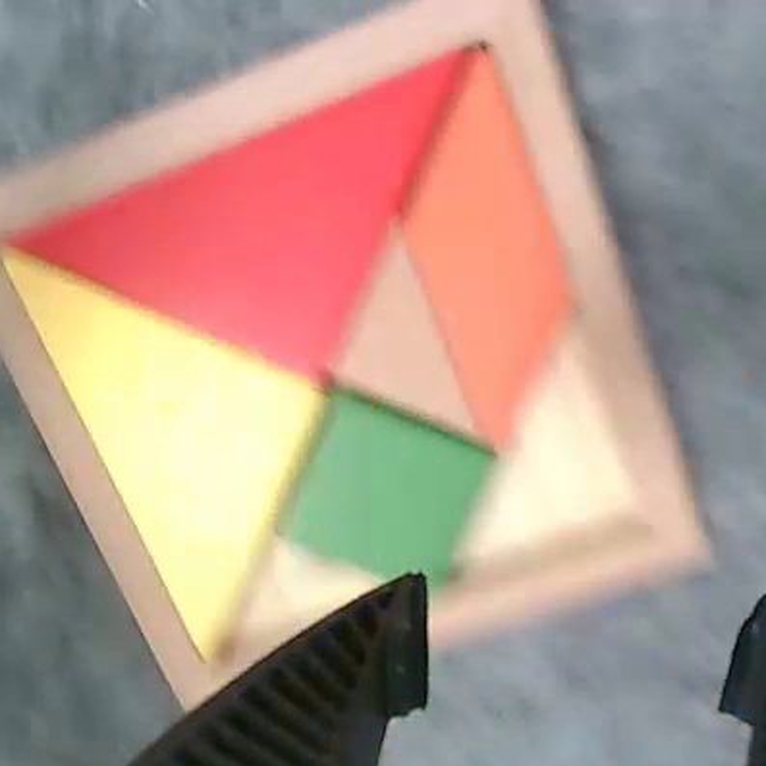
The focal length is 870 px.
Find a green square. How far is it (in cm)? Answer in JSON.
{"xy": [388, 492], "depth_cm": 18.1}
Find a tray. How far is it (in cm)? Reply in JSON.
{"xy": [616, 348], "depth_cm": 16.9}
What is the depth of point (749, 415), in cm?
18.0
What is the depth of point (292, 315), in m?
0.171
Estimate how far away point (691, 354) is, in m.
0.177
